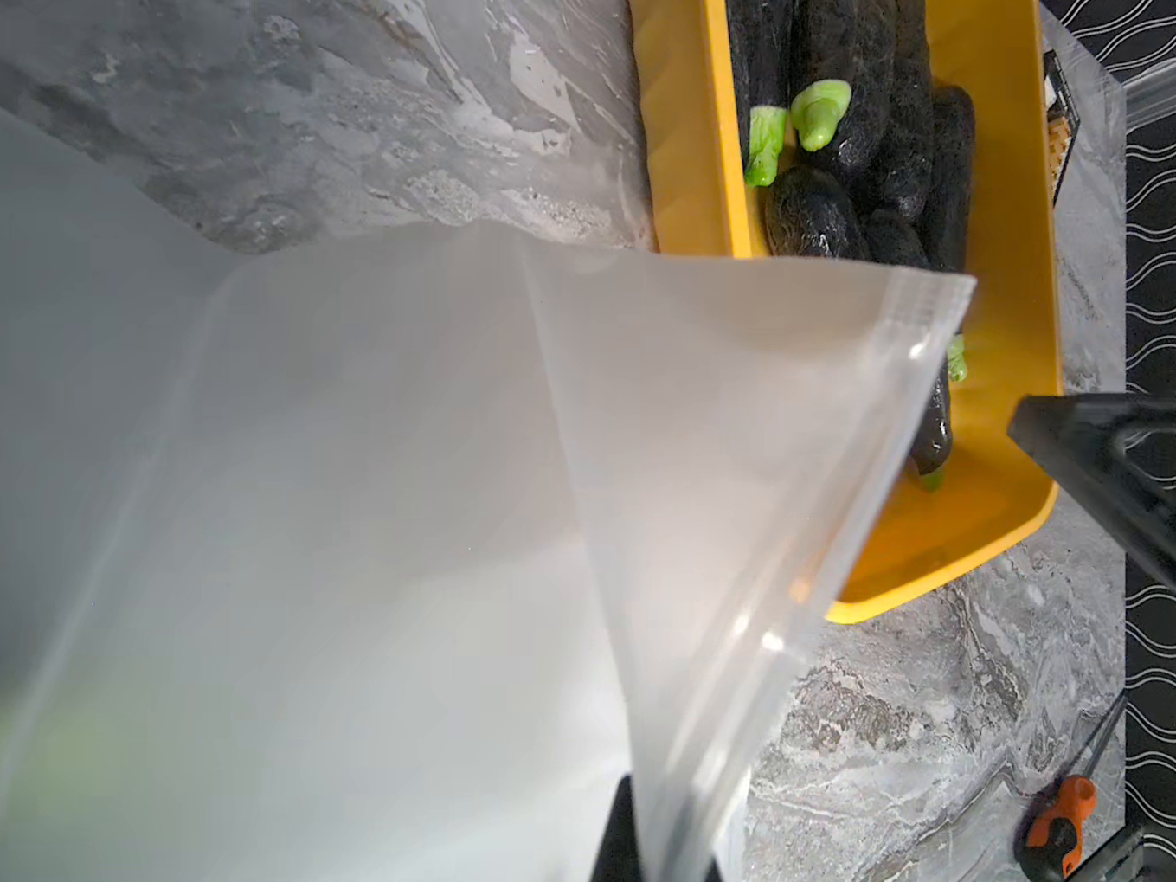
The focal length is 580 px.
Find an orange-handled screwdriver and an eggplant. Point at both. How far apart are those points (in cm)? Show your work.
Orange-handled screwdriver: at (1050, 854), depth ≈ 44.0 cm
Eggplant: at (814, 227), depth ≈ 26.4 cm
Difference across the image ≈ 43.6 cm
Depth difference = 44.0 − 26.4 = 17.6 cm
Distance = √(difference across the image² + depth difference²) = √(43.6² + 17.6²) = 47.0 cm
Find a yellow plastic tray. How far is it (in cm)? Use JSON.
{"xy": [693, 223], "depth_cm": 21.4}
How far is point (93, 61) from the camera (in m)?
0.153
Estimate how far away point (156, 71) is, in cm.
16.0
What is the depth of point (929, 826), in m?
0.390
